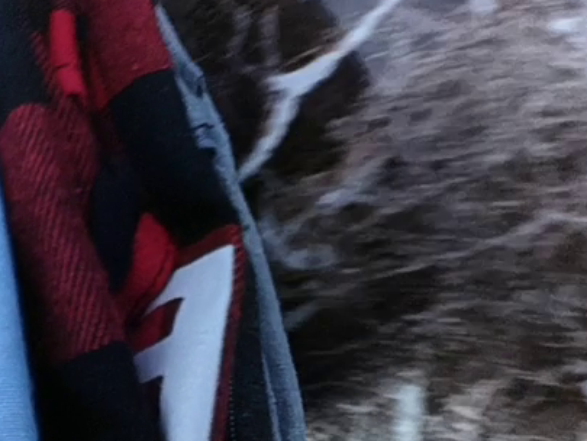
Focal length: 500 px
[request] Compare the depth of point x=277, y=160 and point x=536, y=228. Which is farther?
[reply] Point x=277, y=160
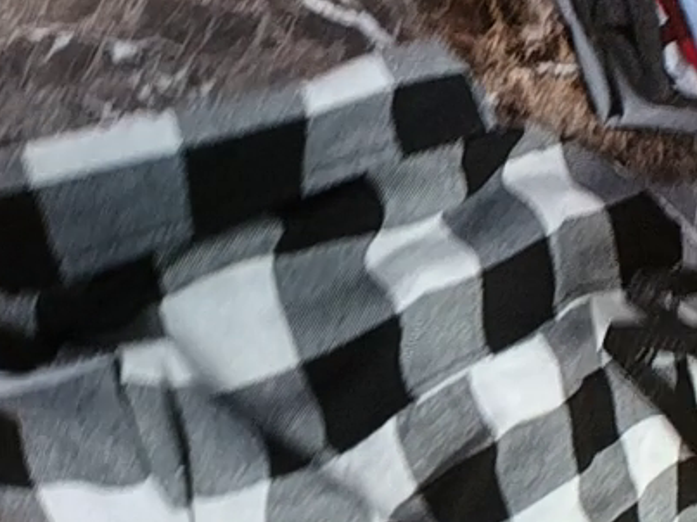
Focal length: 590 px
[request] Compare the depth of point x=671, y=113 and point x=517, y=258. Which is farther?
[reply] Point x=671, y=113
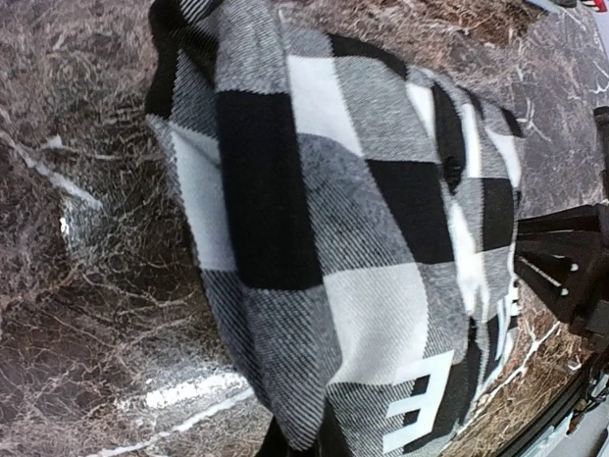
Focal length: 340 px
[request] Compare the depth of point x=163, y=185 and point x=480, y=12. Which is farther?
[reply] Point x=480, y=12
